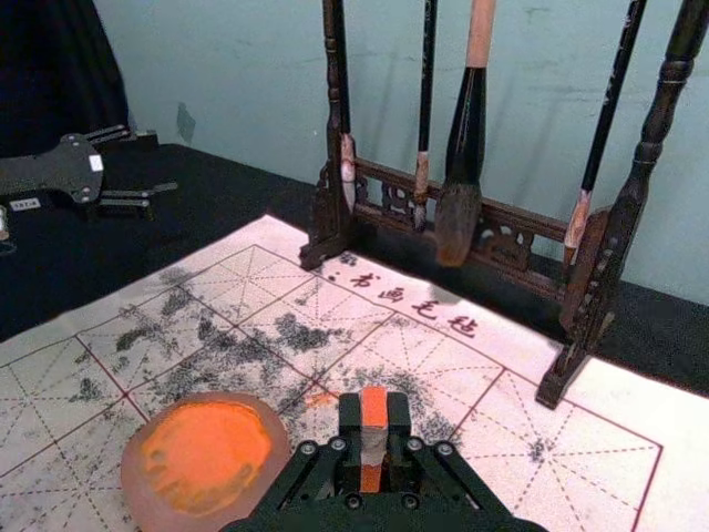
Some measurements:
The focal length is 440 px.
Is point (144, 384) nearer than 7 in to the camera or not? no
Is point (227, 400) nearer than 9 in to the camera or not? no
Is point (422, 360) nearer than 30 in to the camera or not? yes
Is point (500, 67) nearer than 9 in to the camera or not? no
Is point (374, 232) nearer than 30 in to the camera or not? yes
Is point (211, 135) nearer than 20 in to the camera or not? no
